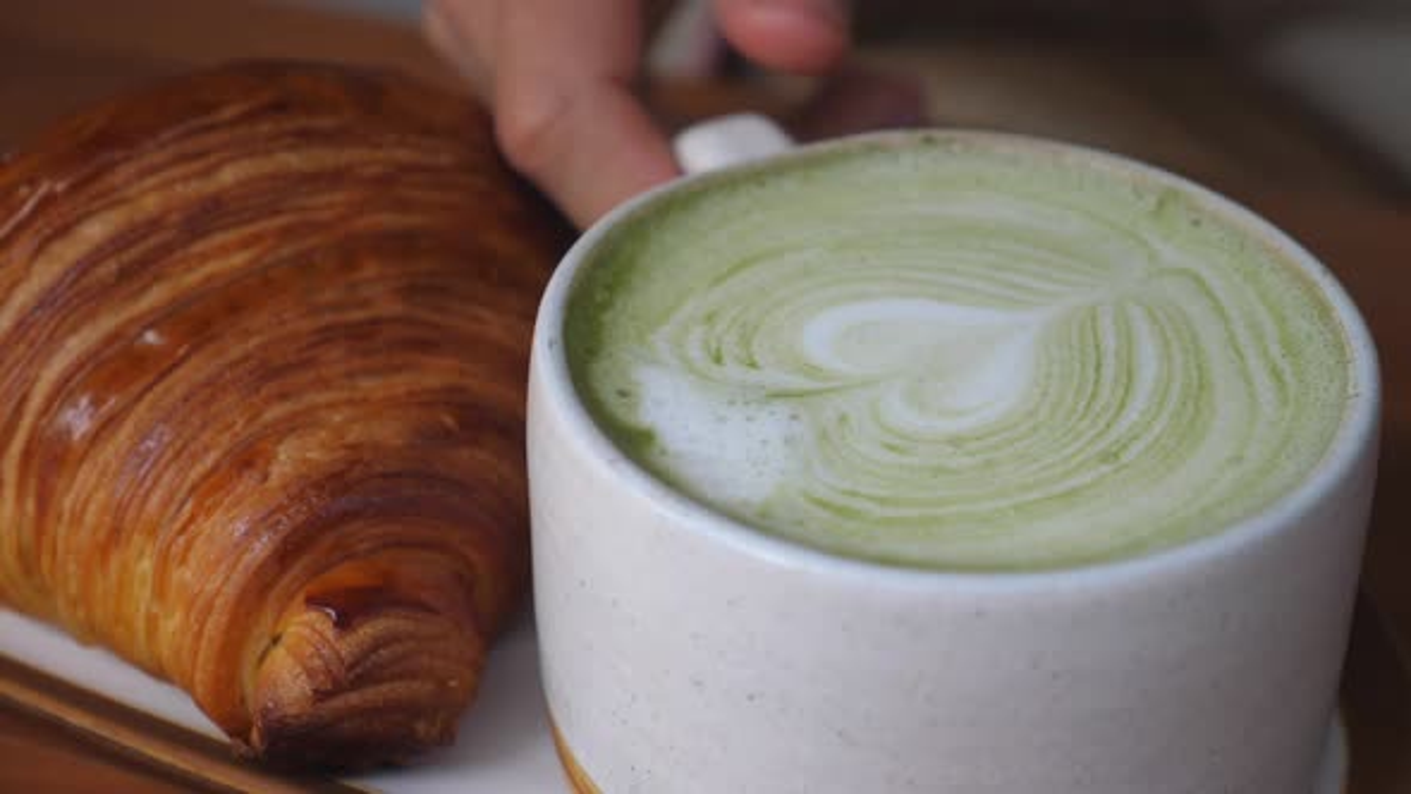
So how far away from us is the mug rim in this picture?

11 in

What does the mug rim measure lengthwise?

4 in

